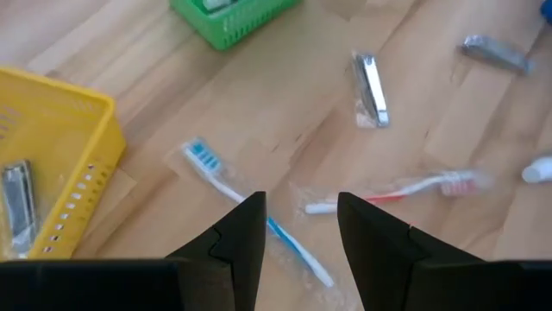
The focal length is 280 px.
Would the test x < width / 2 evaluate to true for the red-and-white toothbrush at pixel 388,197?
no
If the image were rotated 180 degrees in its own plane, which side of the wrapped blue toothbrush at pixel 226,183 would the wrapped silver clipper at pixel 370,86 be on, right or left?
left
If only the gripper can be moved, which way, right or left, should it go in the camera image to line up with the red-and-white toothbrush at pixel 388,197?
right
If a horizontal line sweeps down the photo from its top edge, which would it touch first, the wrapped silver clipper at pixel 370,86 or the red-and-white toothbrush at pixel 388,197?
the wrapped silver clipper
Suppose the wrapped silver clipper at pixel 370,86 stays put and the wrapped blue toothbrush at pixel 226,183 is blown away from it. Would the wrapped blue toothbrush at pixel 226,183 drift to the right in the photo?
no
